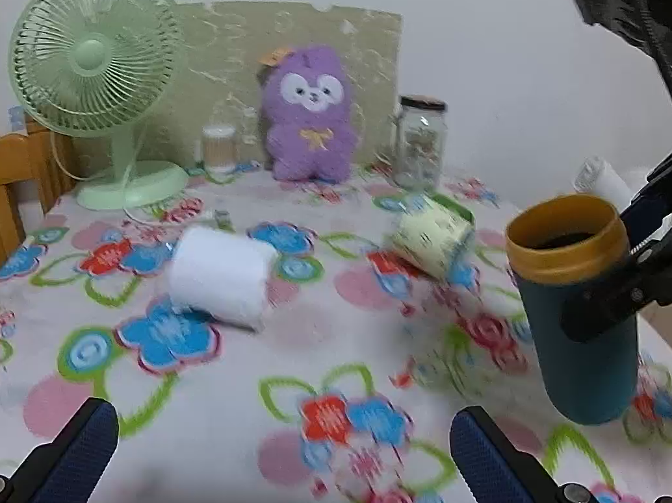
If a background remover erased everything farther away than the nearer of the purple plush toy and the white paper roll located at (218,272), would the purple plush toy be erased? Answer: yes
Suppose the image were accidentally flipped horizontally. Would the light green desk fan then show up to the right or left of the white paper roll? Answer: right
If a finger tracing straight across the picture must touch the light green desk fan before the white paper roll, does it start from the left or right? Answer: left
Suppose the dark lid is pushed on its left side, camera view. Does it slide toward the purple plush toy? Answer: no
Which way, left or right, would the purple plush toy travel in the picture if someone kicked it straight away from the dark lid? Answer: left
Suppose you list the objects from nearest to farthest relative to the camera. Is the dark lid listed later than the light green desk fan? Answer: yes
